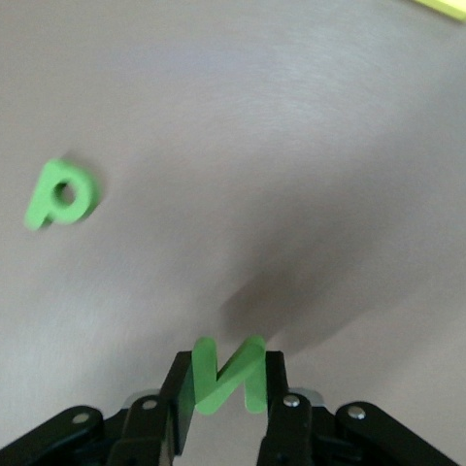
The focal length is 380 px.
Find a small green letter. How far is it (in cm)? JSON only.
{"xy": [49, 208], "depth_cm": 15.7}
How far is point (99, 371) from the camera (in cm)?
17.9
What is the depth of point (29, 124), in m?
0.157
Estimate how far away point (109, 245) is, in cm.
16.5
